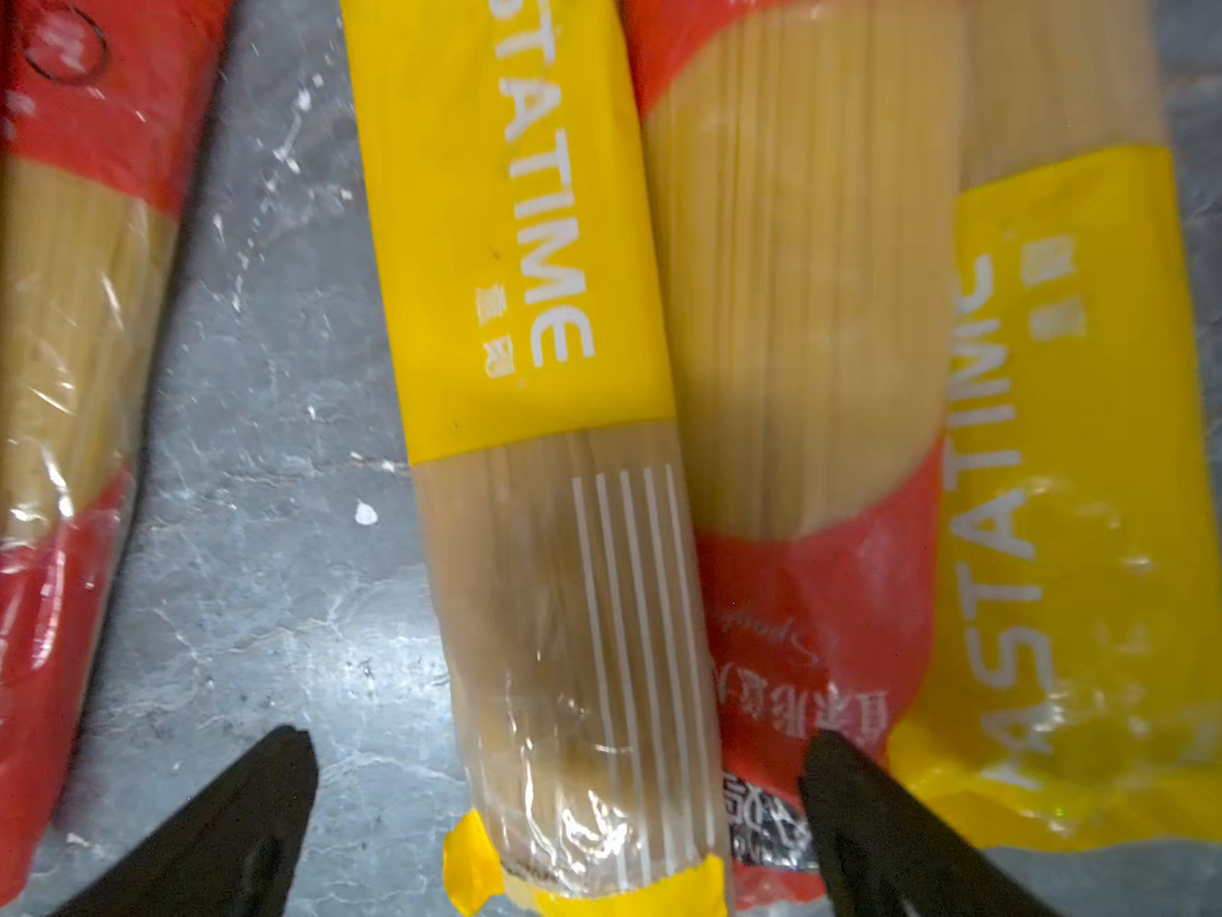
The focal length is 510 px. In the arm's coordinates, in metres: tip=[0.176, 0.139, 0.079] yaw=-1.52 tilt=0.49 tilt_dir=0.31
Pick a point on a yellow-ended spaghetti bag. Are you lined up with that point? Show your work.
Yellow-ended spaghetti bag: pixel (1071, 740)
Where the gripper would land: (569, 681)
Offset right in the image ≈ 0.117 m
Offset up in the image ≈ -0.011 m
Image right, in the arm's axes = (cos(yaw), sin(yaw)) = (cos(-1.52), sin(-1.52)) = (0.051, -0.999)
Image up, in the arm's axes = (-sin(yaw), cos(yaw)) = (0.999, 0.051)
Move = offset right · image right + offset up · image up = 0.117 · (0.051, -0.999) + (-0.011) · (0.999, 0.051) = (-0.005, -0.117) m
New position = tip + move = (0.176, 0.139) + (-0.005, -0.117) = (0.171, 0.022) m
Length of the move = √((-0.005)² + (-0.117)²) = 0.117 m
Lined up (within 0.02 m)? 0.117 ≥ 0.02, so no
